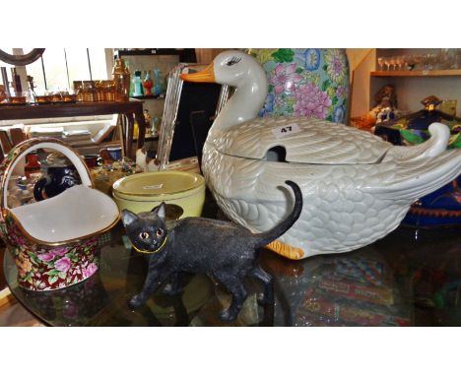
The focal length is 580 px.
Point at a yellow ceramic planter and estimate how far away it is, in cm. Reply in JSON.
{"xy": [161, 191], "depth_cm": 80.8}
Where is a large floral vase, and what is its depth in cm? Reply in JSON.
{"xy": [305, 82], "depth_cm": 93.8}
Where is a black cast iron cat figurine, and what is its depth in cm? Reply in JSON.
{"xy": [203, 252], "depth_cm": 67.4}
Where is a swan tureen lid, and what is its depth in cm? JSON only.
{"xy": [301, 141], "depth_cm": 78.7}
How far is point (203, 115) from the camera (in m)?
1.106
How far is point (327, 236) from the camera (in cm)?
79.5
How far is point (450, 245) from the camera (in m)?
0.864
